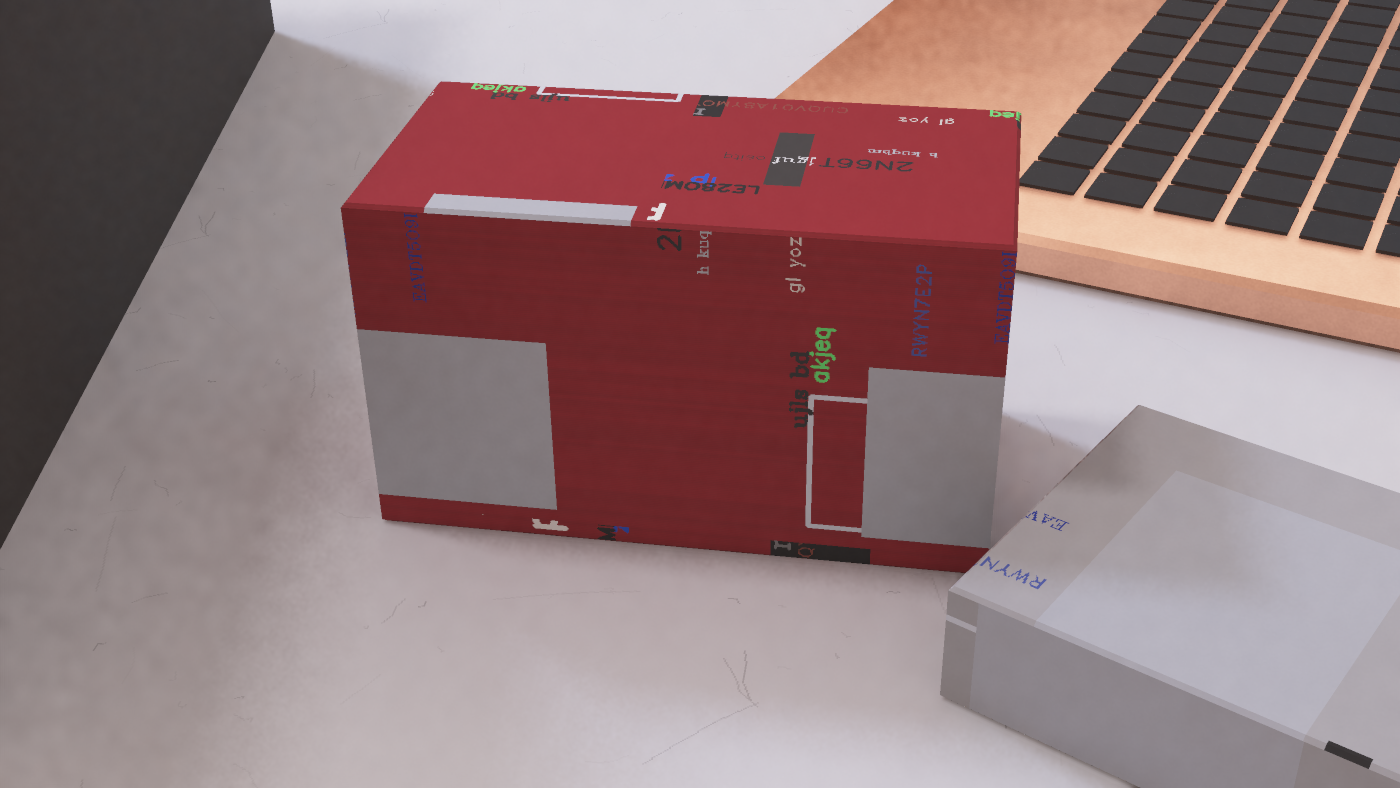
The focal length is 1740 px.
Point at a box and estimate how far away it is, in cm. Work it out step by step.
Location: (691, 320)
Opposite edges: (354, 308), (1008, 343)
Span in pixels = √((1008 - 354)² + (343 - 308)²) = 655 px
True span ≈ 12.7 cm
Distance from the camera = focal length × true span / span in pixels = 1740 × 12.7 / 655 = 33.7 cm
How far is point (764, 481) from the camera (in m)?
0.35
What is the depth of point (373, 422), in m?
0.36
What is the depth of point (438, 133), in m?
0.36
